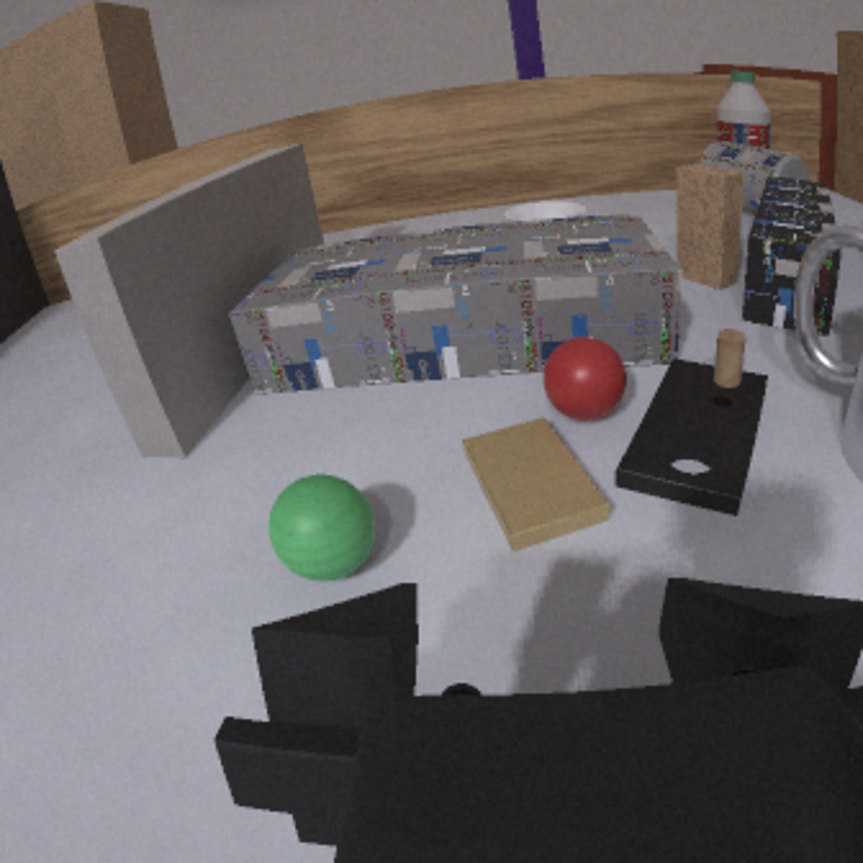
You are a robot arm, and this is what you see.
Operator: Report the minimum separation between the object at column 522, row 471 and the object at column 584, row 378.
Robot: 0.7 cm
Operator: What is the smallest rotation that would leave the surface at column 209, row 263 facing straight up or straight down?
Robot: 90 degrees
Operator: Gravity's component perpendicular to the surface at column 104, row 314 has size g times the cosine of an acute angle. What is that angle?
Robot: 90 degrees
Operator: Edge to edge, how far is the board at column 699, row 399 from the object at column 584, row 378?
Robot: 1.3 cm
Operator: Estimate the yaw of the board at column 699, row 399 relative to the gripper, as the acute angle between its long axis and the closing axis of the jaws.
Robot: 59 degrees
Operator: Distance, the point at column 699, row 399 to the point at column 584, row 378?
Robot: 6.1 cm
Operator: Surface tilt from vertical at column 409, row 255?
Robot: 90 degrees
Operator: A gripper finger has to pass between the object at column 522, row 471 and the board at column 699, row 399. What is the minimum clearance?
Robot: 1.2 cm
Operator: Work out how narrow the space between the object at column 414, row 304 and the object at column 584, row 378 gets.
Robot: 2.3 cm
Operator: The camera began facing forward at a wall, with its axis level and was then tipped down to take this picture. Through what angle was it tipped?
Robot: 34 degrees
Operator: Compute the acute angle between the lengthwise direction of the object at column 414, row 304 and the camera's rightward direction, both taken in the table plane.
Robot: 7 degrees
